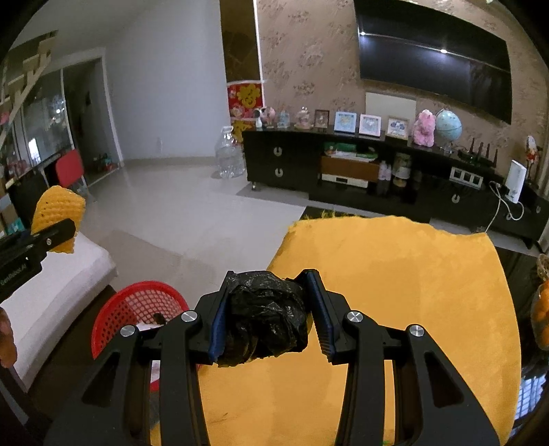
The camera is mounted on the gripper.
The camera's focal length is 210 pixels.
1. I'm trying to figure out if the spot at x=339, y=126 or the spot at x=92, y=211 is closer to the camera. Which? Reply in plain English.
The spot at x=339, y=126 is closer.
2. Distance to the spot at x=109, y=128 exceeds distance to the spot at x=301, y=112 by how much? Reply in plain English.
Around 1.35 m deeper.
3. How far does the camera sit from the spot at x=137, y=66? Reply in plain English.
About 1.67 m.
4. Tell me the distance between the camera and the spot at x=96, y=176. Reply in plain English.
It's roughly 2.65 m from the lens.
